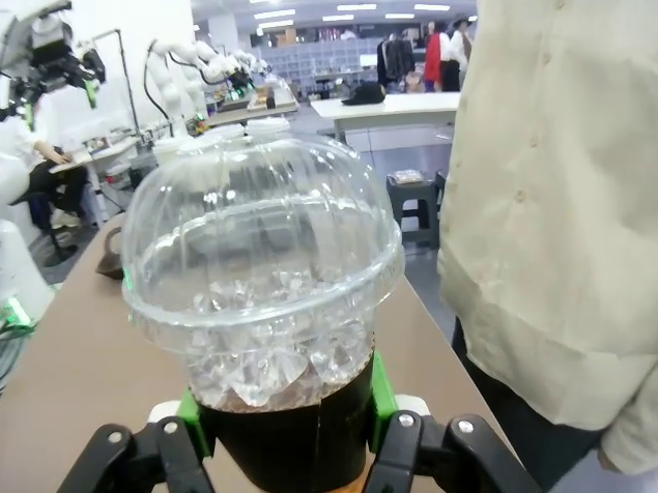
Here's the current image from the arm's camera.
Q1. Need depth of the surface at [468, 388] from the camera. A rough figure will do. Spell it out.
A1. thirteen inches

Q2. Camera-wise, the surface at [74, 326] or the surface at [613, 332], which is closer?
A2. the surface at [613, 332]

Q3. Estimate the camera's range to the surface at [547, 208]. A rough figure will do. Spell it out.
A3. twelve inches

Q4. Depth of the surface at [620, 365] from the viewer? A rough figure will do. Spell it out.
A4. ten inches

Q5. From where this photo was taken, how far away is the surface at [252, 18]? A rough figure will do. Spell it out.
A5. one hundred ninety-three inches

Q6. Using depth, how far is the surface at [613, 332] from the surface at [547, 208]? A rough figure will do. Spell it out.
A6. five inches

